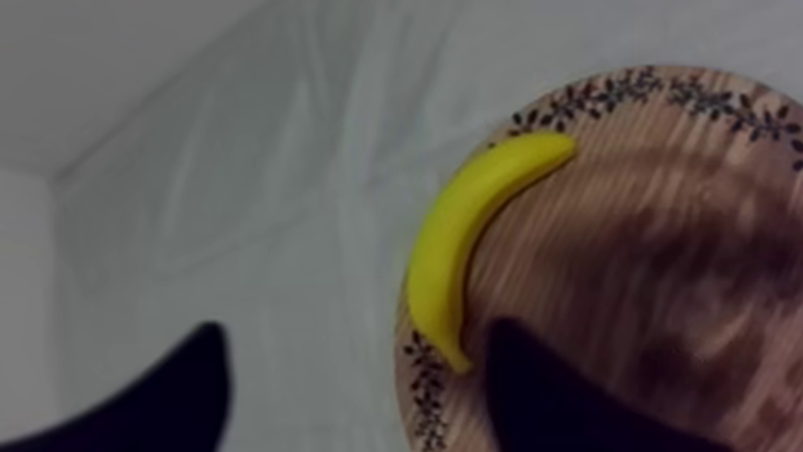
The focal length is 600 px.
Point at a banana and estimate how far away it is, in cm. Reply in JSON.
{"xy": [507, 167], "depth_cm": 32.2}
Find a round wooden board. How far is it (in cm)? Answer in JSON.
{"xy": [691, 242], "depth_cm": 28.9}
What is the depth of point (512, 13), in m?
0.379
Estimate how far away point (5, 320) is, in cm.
60.8
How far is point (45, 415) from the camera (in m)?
0.611
